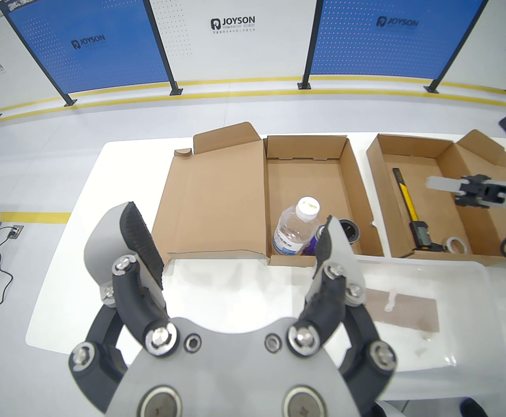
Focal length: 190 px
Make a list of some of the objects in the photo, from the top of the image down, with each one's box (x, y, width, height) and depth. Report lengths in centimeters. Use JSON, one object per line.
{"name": "open cardboard box", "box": [152, 122, 231, 145], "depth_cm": 44.0}
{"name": "yellow black digital caliper", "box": [393, 168, 52, 84], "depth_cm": 38.4}
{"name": "clear plastic bottle", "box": [273, 197, 48, 58], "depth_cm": 28.7}
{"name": "purple can", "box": [302, 225, 23, 31], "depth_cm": 37.6}

